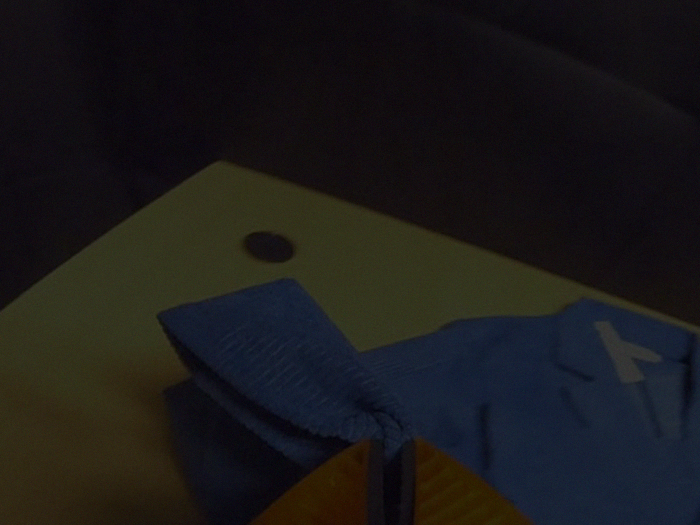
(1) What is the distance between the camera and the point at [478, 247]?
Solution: 19.3 inches
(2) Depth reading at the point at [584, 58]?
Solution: 13.1 inches
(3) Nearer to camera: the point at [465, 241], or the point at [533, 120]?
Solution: The point at [533, 120]
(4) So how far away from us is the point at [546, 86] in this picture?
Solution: 14.2 inches
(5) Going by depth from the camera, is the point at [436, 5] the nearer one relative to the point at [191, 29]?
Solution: Yes
